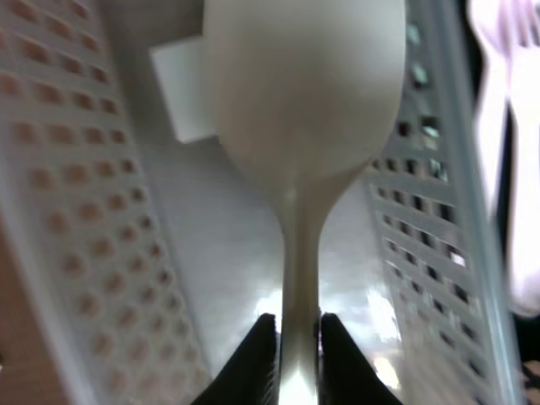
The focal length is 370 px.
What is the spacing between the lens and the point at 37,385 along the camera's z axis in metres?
0.20

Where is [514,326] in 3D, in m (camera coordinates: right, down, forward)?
(0.132, 0.067, 0.187)

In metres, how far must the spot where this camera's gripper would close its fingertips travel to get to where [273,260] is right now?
0.10

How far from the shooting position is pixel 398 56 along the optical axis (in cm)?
10.8

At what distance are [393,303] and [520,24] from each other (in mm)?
148

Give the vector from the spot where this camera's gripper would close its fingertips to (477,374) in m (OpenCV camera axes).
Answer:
(0.062, 0.023, 0.019)

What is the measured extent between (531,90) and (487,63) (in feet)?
0.08

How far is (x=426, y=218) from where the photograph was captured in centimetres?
12.5

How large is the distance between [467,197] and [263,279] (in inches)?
4.66

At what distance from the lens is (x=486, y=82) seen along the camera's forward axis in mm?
164

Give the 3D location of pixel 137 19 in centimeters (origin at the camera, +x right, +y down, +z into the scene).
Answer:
(-6.2, -8.6, 17.5)

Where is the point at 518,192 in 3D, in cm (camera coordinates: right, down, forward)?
(12.4, -0.5, 17.3)

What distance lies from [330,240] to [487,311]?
95 mm

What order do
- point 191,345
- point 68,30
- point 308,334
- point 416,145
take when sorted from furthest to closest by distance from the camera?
point 191,345 > point 68,30 > point 416,145 > point 308,334

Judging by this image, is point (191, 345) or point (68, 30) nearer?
point (68, 30)

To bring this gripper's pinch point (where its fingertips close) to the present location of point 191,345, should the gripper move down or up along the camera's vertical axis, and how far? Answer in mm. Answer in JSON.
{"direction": "down", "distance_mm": 43}

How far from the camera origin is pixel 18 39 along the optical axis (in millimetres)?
158

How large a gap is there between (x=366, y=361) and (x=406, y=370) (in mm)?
160

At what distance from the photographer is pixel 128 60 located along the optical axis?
0.18 metres

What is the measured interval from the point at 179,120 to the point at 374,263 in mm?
123

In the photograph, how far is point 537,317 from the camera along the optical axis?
18.5 cm

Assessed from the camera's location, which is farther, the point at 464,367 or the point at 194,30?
the point at 194,30

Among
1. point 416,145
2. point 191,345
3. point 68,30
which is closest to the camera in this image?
point 416,145

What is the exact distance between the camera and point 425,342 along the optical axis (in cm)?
16.6

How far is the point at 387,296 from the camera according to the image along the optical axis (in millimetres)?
192

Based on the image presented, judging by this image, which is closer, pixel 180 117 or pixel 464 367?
pixel 464 367

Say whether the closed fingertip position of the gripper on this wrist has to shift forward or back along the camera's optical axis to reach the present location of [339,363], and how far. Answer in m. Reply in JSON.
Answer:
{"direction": "back", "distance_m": 0.031}
